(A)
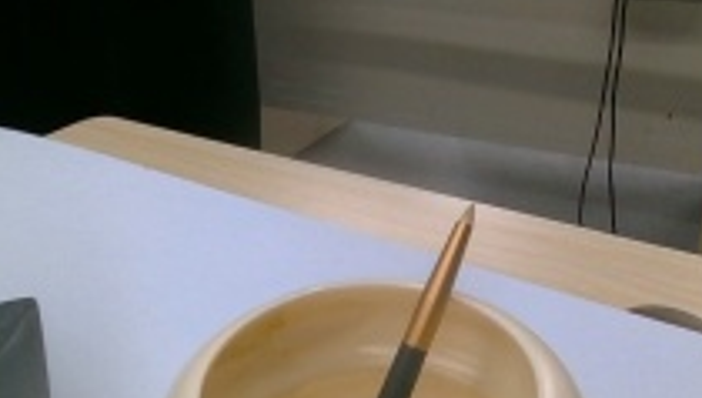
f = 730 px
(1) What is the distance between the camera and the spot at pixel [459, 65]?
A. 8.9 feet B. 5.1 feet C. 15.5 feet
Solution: B. 5.1 feet
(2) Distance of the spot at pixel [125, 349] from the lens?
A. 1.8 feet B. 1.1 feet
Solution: B. 1.1 feet
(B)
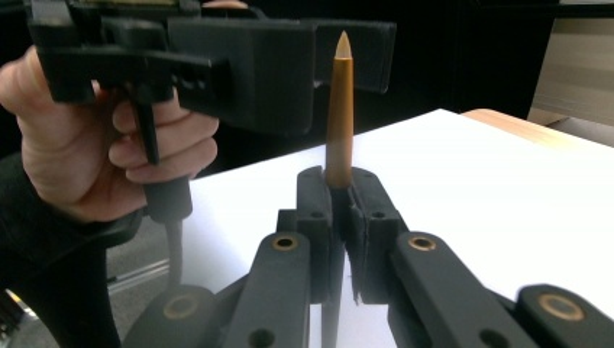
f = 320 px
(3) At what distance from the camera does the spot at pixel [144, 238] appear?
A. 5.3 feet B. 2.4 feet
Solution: A. 5.3 feet
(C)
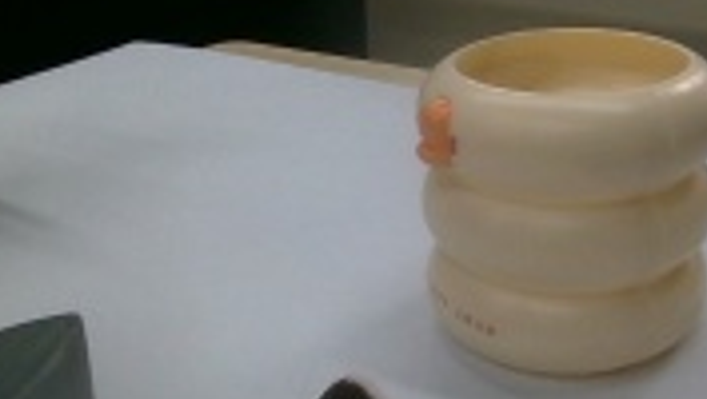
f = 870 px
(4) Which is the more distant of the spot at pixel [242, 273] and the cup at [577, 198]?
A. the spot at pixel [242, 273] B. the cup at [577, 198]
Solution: A. the spot at pixel [242, 273]
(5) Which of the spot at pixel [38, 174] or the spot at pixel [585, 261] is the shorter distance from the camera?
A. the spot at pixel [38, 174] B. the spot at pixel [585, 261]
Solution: B. the spot at pixel [585, 261]
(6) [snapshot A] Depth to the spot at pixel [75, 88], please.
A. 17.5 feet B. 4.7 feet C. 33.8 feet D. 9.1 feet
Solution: B. 4.7 feet
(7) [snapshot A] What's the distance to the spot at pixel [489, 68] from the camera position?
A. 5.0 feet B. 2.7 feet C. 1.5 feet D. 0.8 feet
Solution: A. 5.0 feet
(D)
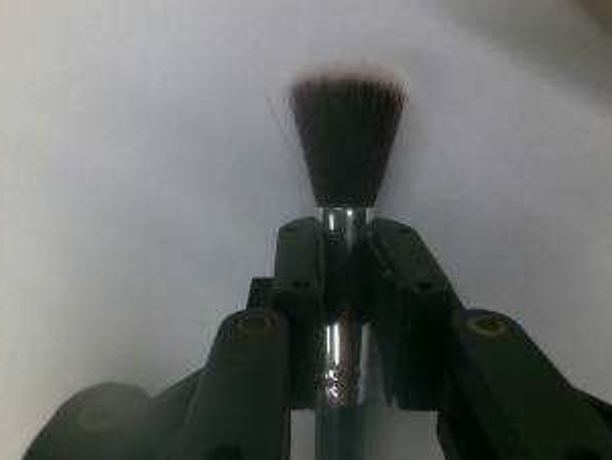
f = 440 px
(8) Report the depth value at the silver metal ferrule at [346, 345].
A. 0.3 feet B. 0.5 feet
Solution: A. 0.3 feet
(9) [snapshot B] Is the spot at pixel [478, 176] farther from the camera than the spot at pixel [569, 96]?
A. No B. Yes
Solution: A. No
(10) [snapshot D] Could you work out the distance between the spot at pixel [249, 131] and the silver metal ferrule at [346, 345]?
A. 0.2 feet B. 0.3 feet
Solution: A. 0.2 feet
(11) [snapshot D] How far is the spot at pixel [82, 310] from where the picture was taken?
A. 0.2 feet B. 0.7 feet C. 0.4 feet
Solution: C. 0.4 feet
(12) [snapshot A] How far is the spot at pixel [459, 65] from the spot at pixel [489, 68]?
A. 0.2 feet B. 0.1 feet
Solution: A. 0.2 feet
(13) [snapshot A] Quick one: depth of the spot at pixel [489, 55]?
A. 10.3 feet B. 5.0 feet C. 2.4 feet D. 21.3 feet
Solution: B. 5.0 feet
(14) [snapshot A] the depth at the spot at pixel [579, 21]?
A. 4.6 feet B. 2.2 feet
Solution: A. 4.6 feet
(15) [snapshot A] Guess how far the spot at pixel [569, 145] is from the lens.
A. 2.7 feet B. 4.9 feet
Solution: B. 4.9 feet
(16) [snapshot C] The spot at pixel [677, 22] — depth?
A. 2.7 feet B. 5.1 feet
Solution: B. 5.1 feet
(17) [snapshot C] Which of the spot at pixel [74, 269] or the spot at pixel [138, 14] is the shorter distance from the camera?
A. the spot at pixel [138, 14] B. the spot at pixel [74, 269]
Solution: B. the spot at pixel [74, 269]
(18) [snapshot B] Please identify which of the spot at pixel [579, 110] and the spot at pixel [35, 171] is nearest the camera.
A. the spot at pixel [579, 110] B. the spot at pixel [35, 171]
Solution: B. the spot at pixel [35, 171]
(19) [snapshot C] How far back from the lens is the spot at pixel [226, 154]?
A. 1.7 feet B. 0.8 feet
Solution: A. 1.7 feet
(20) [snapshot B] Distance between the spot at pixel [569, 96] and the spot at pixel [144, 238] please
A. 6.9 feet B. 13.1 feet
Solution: A. 6.9 feet
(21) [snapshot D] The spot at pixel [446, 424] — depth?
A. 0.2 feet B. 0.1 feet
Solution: A. 0.2 feet
